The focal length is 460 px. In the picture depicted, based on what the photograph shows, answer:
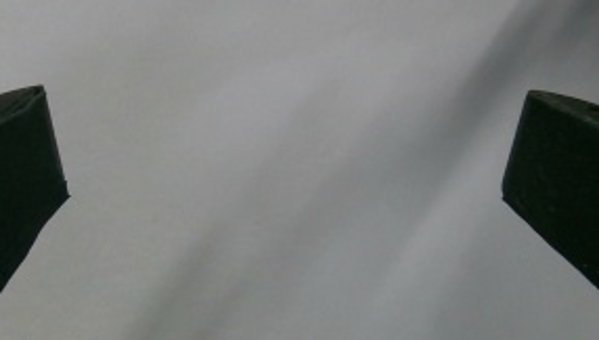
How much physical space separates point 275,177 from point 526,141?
0.329 feet

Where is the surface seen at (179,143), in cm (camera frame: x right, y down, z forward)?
(-4.7, -1.0, 17.5)

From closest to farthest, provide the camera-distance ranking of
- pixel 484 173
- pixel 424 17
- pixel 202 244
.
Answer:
1. pixel 202 244
2. pixel 484 173
3. pixel 424 17

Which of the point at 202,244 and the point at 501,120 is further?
the point at 501,120

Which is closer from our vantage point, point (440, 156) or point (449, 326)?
point (449, 326)

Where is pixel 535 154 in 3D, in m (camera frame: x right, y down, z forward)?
(0.044, -0.003, 0.089)

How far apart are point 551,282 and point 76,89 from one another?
19.6 cm

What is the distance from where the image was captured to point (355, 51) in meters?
0.198

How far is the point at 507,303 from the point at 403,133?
0.071 metres

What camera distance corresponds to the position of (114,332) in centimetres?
15.0

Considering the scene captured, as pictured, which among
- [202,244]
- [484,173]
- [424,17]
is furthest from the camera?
[424,17]

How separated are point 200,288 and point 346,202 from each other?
6.2cm

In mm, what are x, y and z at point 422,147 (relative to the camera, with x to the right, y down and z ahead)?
(48, -9, 186)

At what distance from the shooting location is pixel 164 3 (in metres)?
0.195

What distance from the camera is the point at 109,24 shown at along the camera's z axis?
0.619 ft

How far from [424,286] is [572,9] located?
0.490 ft

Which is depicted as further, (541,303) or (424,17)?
(424,17)

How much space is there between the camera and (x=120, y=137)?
0.173 meters

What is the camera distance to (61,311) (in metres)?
0.150

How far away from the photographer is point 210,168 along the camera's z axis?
17.3 centimetres

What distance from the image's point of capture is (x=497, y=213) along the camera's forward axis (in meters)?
0.180

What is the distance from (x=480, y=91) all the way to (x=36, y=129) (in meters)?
0.174

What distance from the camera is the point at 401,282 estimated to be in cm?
16.8
